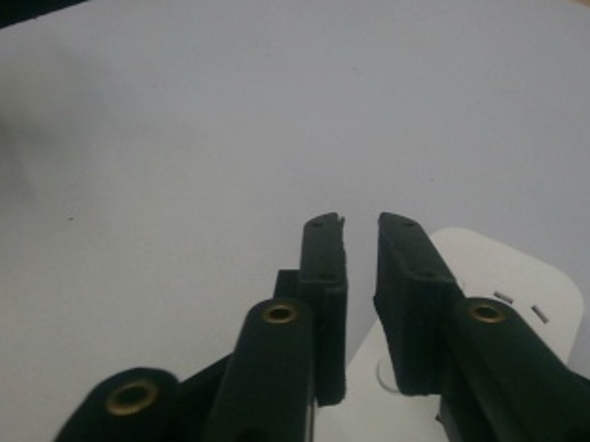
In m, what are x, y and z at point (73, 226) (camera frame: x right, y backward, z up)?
(-0.132, -0.252, -0.003)

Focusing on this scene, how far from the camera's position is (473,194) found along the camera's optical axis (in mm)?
232

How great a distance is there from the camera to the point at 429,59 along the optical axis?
31.0cm

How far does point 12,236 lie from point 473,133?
0.29 m

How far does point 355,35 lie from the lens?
34.1cm

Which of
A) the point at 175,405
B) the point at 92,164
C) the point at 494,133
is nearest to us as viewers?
the point at 175,405

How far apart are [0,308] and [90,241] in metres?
0.05

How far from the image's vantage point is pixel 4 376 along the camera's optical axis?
0.20 m

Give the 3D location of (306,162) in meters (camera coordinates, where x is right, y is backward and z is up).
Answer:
(0.008, -0.263, 0.037)

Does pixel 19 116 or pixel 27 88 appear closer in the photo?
pixel 19 116

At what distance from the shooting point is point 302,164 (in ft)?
0.86

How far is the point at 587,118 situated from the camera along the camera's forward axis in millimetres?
256

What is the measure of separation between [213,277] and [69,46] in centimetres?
29.3

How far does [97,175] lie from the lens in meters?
0.28

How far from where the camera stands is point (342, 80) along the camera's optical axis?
12.09 inches

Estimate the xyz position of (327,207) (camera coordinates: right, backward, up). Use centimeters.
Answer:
(1.9, -23.9, 0.8)

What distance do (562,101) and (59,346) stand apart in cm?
33.4

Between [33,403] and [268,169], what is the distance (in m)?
0.17

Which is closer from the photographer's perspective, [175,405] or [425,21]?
[175,405]

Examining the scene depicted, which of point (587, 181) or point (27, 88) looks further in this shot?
point (27, 88)

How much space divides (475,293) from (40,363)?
0.20m

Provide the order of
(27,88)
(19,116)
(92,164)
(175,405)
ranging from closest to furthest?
(175,405), (92,164), (19,116), (27,88)

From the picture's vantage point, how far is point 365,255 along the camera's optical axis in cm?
21.7
